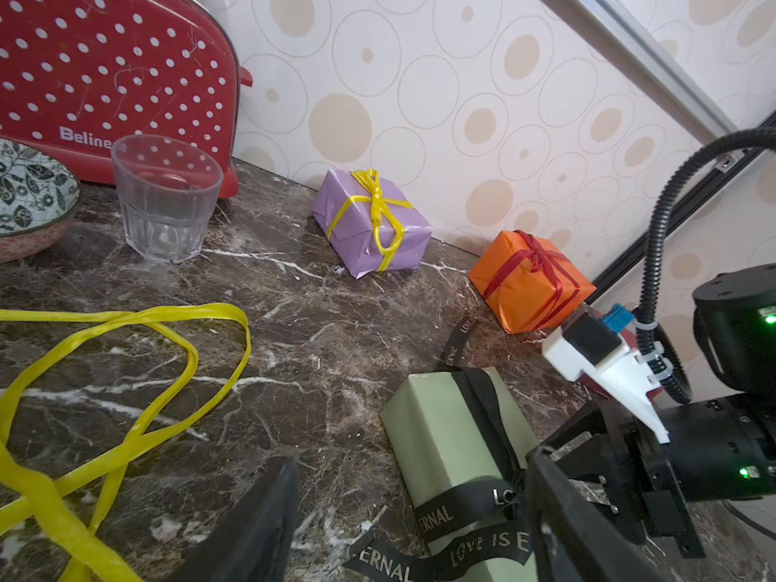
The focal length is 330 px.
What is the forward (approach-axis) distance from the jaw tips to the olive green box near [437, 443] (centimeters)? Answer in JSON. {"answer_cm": 12.8}
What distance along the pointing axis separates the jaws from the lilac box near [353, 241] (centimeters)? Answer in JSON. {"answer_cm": 36.6}
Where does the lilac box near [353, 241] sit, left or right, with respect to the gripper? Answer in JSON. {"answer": "left"}
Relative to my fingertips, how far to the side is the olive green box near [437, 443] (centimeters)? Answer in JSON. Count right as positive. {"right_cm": 2.4}
